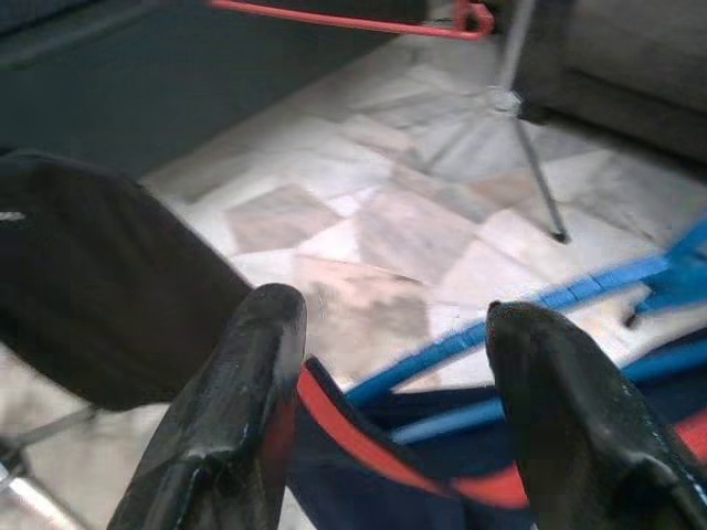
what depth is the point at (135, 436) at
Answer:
That's 927 millimeters.
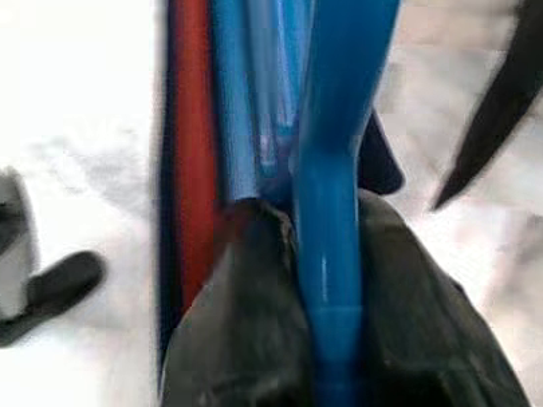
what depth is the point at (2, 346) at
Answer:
That's 765 millimeters.
